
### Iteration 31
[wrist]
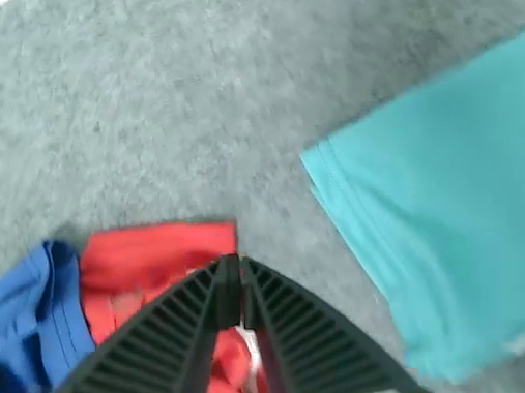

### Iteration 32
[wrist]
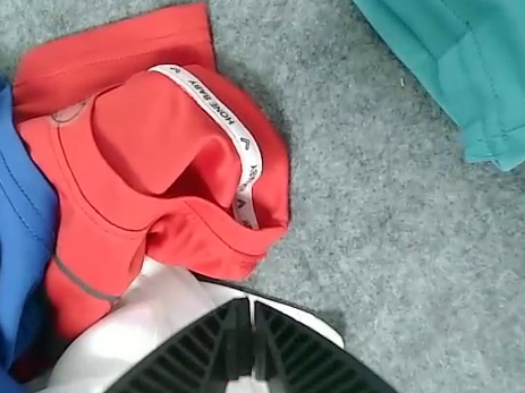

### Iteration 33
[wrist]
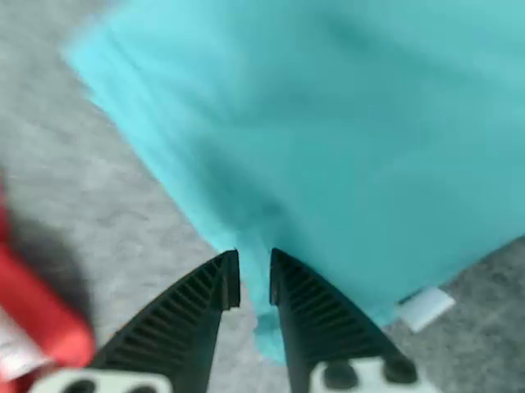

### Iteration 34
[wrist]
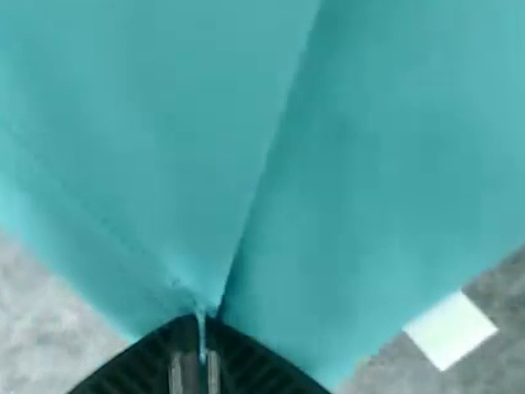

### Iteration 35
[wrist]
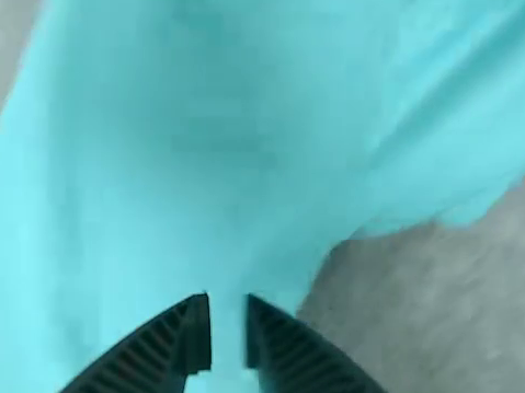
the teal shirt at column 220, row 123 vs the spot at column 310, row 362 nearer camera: spot at column 310, row 362
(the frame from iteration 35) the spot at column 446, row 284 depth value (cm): 18.6
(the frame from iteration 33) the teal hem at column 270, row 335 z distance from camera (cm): 15.5
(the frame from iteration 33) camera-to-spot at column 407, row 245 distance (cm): 13.9
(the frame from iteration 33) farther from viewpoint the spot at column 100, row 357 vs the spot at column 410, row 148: spot at column 410, row 148
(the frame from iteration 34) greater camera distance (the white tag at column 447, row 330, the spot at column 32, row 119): white tag at column 447, row 330
